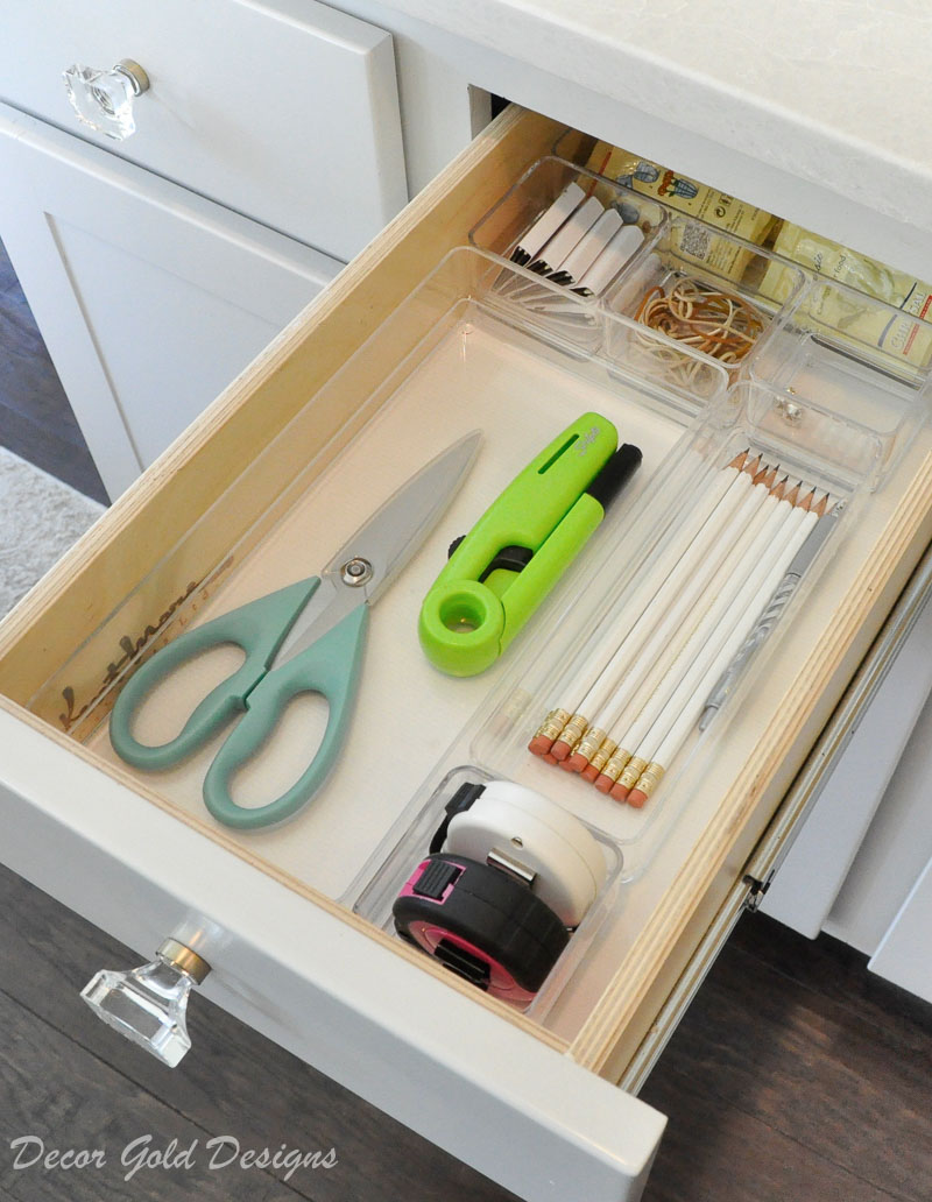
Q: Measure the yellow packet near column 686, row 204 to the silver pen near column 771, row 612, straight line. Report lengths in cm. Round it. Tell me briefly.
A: Looks like 24 cm.
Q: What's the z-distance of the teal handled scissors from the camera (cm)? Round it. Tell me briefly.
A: Maybe 86 cm.
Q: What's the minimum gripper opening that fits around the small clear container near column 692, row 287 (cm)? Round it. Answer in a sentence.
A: It's about 8 cm across.
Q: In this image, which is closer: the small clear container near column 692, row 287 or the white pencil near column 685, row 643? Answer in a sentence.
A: It's the white pencil.
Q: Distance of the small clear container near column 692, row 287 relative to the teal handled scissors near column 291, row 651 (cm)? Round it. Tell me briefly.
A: ~29 cm
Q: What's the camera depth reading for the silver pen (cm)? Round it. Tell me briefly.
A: 85 cm or so.
